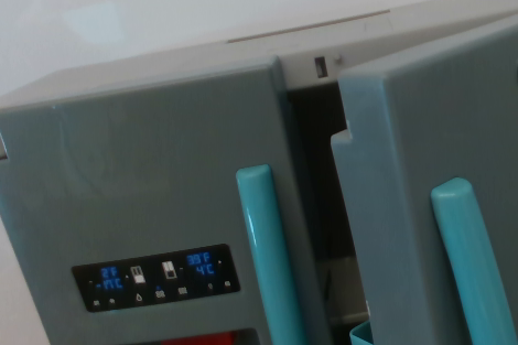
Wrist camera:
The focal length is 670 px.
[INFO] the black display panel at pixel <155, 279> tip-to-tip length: 3.3 inches.
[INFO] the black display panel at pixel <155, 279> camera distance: 14.2 inches.
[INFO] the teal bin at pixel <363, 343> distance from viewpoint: 12.6 inches.
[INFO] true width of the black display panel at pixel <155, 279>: 1.1 inches.
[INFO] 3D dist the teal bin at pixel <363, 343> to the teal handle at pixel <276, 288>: 2.2 inches.
